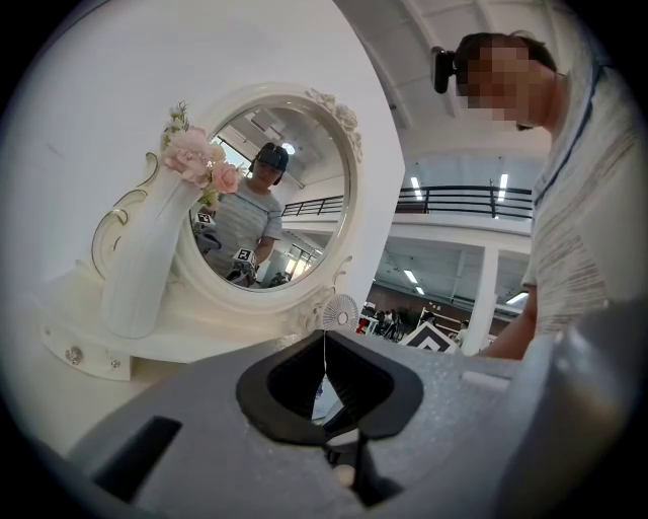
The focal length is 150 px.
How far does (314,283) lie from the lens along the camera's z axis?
1.524ft

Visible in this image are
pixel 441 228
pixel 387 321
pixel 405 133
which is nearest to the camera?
pixel 441 228

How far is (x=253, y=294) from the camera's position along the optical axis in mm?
352

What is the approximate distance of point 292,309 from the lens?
0.431m

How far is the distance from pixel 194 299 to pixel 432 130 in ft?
17.794

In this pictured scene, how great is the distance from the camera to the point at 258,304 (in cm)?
34.6

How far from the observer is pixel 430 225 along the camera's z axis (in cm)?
234.5

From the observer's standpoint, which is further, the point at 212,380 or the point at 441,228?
the point at 441,228

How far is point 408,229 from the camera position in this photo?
2.630 metres

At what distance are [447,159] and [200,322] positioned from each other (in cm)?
496.2

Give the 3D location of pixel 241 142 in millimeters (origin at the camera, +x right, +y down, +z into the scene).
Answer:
(-201, -278, 297)

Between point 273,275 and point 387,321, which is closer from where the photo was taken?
point 273,275

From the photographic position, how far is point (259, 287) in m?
0.376

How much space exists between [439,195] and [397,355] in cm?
384.7

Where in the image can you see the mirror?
(269,194)

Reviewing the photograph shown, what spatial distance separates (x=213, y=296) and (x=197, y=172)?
0.768 ft

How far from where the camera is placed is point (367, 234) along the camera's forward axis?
0.652 meters

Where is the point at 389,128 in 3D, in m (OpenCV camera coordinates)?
(0.392, -0.766, 0.719)
